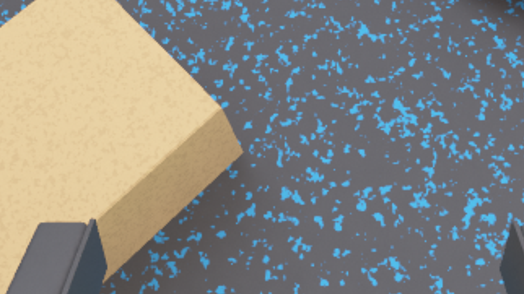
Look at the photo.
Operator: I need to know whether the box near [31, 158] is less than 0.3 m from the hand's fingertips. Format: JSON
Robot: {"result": true}
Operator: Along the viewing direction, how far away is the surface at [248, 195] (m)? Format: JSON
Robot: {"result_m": 0.291}
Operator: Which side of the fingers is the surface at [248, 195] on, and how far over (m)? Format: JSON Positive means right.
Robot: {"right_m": -0.026}
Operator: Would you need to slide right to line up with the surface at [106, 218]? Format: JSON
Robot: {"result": false}
